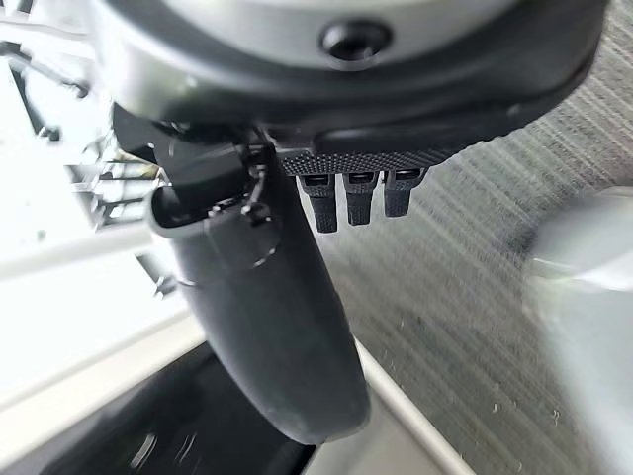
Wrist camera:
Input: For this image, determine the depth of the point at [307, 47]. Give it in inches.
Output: 1.7 in.
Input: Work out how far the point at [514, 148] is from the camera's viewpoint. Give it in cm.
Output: 51.0 cm.
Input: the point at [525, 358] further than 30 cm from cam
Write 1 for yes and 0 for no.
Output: 1
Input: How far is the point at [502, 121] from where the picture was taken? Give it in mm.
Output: 57 mm.
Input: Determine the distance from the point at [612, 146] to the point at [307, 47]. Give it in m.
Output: 0.626 m.
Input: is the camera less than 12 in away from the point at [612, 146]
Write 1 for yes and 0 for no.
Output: 0
